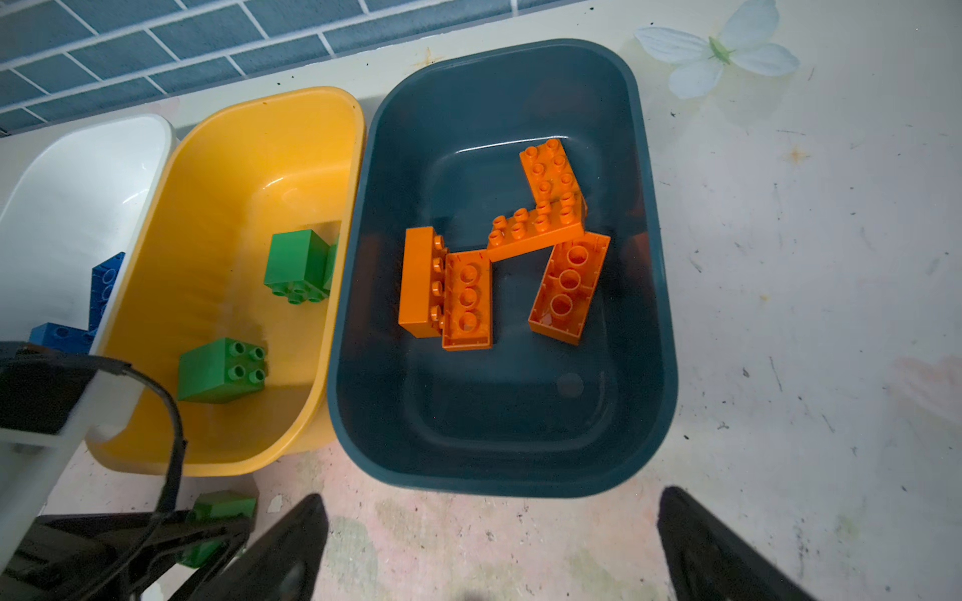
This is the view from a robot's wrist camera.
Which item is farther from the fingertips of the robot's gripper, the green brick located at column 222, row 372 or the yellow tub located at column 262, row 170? the yellow tub
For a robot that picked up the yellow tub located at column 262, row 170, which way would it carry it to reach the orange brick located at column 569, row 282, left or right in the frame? right
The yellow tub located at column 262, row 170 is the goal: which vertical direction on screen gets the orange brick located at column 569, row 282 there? up
